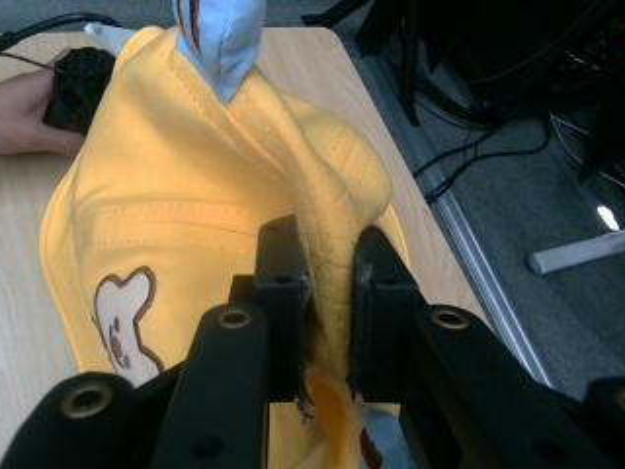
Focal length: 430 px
Which is farther out, point (43, 184) or point (415, 86)? Format: JSON

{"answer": "point (415, 86)"}

What's the depth to point (6, 198)? Give it in metres. A rough figure will do. Format: JSON

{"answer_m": 0.4}

What's the z-distance of point (444, 69) from the camera? Give it in metres. A rough figure will do. Format: JSON

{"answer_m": 1.7}

